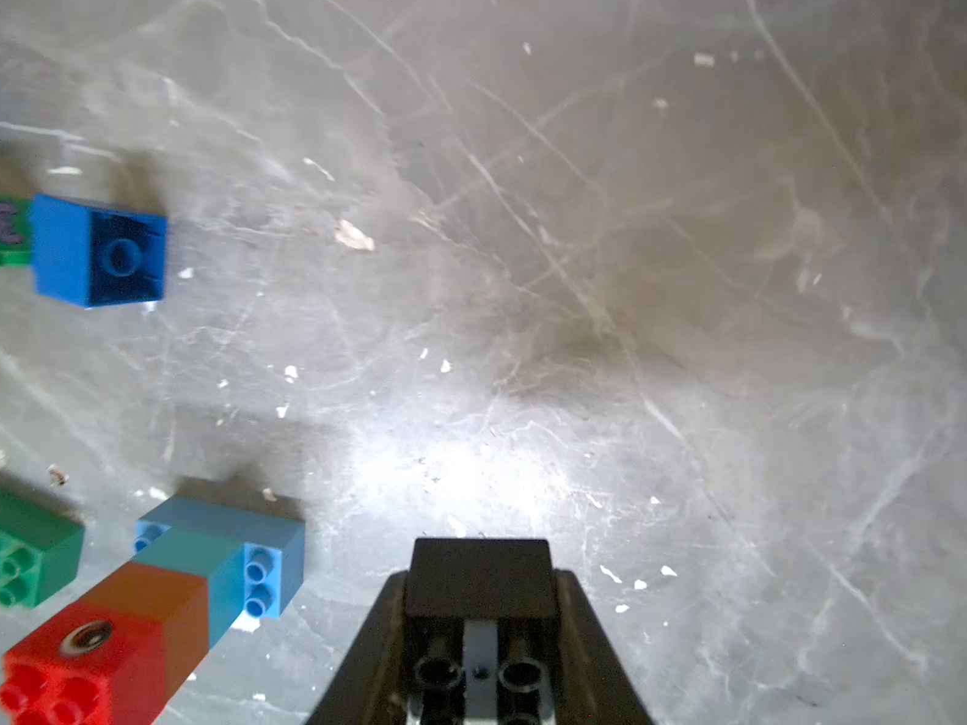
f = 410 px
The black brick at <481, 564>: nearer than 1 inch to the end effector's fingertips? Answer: yes
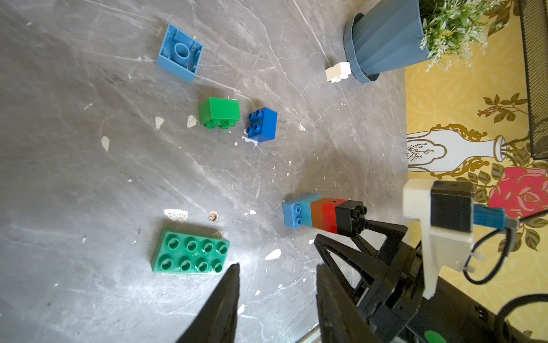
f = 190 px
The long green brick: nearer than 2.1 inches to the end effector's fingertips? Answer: no
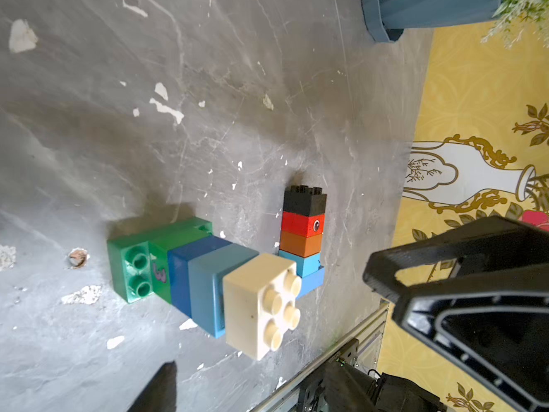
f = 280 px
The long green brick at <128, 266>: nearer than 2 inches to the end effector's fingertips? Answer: no
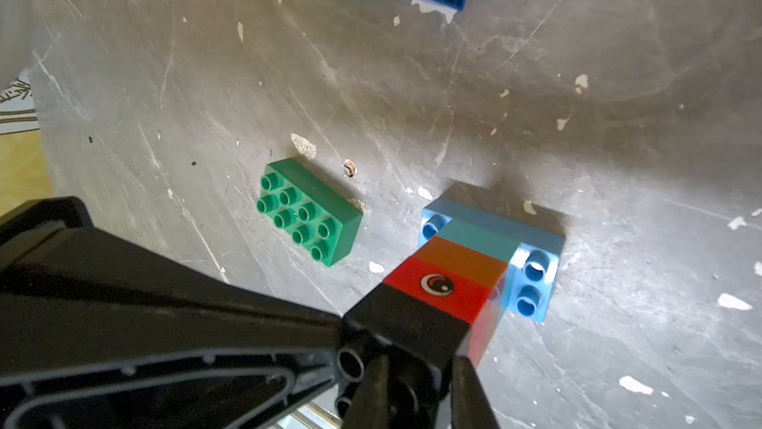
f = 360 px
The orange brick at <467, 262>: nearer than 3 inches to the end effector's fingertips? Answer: yes
